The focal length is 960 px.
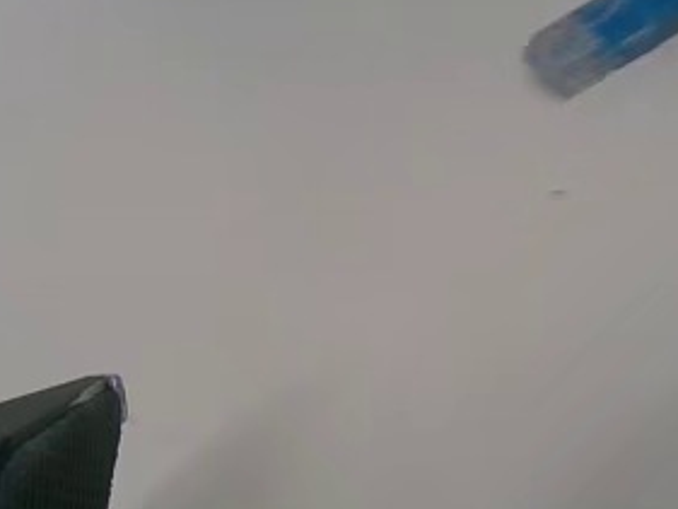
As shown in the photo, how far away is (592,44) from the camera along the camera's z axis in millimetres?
174

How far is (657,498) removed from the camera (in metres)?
0.114

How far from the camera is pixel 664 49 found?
0.178 m

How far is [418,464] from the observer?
124mm

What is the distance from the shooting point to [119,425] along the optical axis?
0.330 ft

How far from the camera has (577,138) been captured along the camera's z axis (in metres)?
0.166

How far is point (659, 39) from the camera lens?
177 mm
